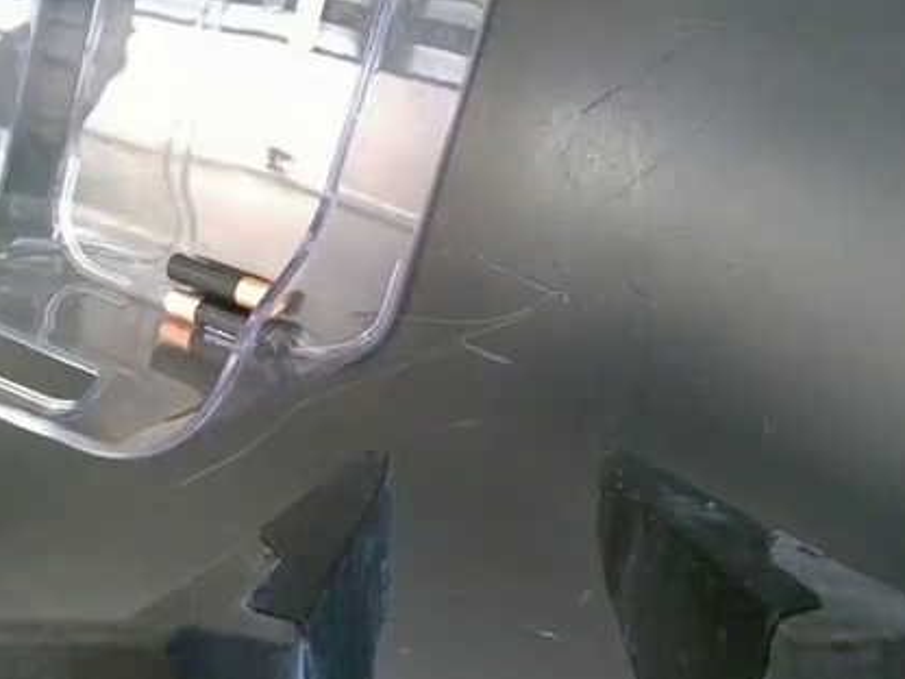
Along the approach vector, what's the offset from the TCP to the dark copper-tipped battery at pixel <222, 281> in cm? Round it. Tell me briefly. -> 14 centimeters more.
Compared with the jaws, is the dark copper-tipped battery at pixel <222, 281> on the left or the right? Answer in a sentence. -> It's left for the dark copper-tipped battery at pixel <222, 281>.
